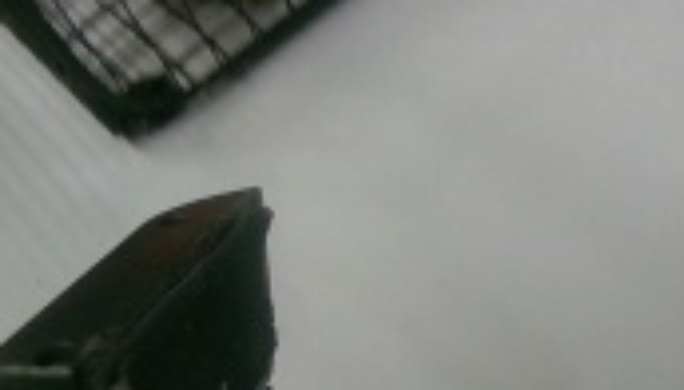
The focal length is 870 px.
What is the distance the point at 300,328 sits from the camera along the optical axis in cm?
21.8

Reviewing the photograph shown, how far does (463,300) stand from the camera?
20.9 cm

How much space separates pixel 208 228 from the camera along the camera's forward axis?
0.086 m

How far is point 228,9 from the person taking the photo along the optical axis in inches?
11.08

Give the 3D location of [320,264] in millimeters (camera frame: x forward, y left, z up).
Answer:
(226, 4, -18)

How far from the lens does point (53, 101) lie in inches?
11.17

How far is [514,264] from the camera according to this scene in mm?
210

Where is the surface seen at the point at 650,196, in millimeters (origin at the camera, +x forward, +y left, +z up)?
(209, -78, -1)

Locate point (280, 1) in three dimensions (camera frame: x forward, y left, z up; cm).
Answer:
(27.8, 1.8, 6.0)

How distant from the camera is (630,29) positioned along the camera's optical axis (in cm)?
23.8

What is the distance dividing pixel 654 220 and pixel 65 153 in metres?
0.169

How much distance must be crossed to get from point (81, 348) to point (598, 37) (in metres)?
0.204

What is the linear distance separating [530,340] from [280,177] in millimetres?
85

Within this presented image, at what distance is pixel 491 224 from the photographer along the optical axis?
0.218m

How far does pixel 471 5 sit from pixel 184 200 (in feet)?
0.329

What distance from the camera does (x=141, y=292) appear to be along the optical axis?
0.075m

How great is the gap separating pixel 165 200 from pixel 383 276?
0.069 meters

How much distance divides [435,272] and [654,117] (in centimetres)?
7.2
